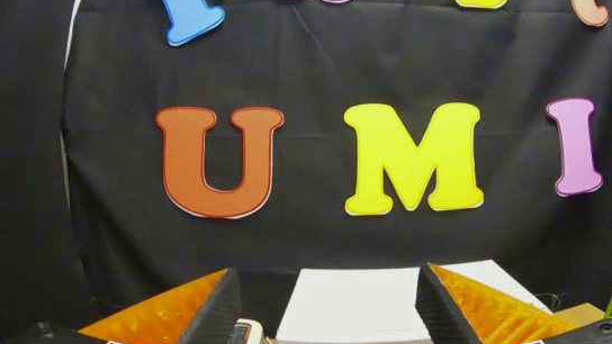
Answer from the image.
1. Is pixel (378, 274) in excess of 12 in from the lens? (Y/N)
Y
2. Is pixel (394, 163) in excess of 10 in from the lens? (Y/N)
Y
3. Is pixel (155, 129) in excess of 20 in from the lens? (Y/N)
Y
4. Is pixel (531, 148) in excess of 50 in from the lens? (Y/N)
N
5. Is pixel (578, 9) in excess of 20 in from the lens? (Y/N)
Y
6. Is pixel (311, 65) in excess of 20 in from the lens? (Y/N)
Y
